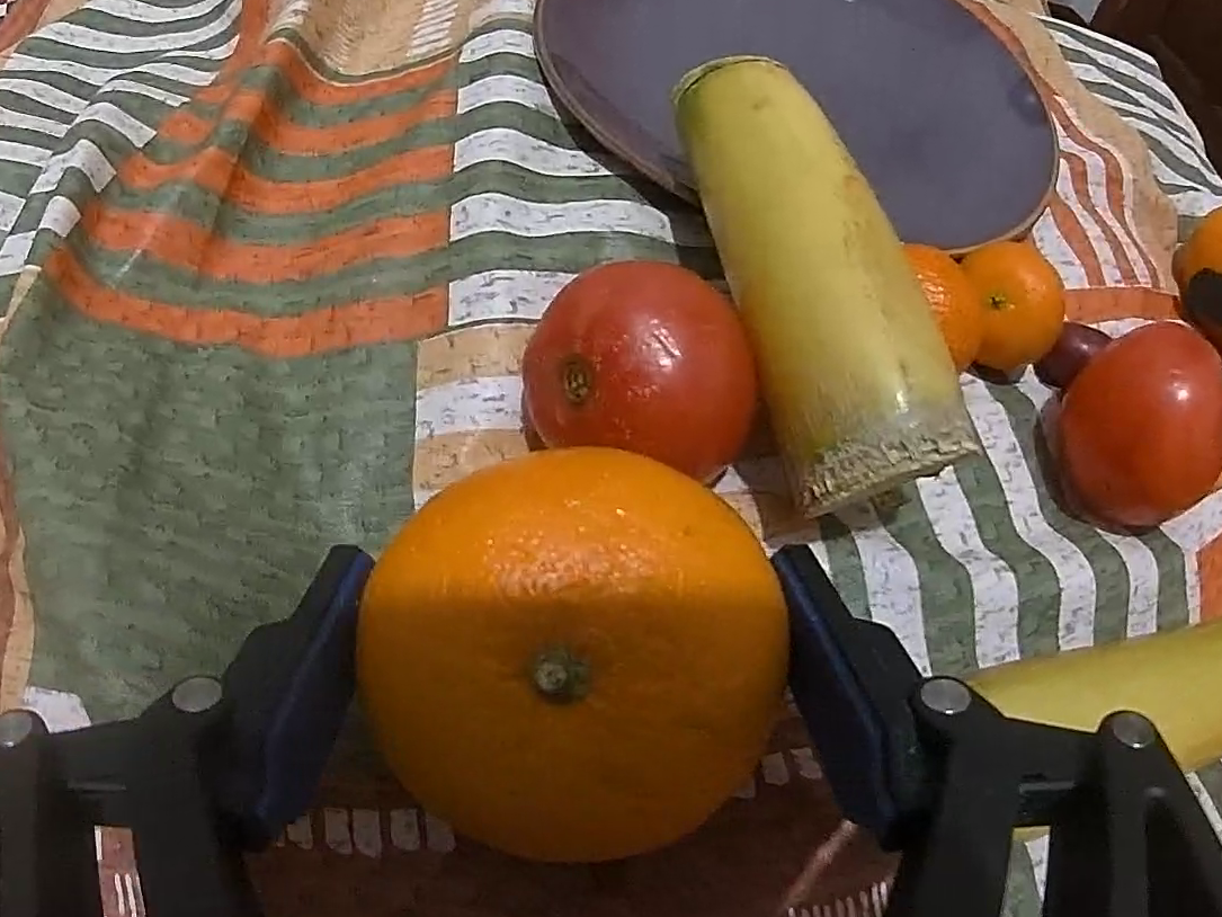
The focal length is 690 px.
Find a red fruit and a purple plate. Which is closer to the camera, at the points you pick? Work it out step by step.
Red fruit: pixel (638, 361), depth ≈ 11.8 cm
Purple plate: pixel (944, 122), depth ≈ 21.3 cm
Depths: 11.8 < 21.3
Closer to the camera: red fruit
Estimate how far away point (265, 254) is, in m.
0.174
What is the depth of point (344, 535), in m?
0.134
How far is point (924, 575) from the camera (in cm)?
12.6
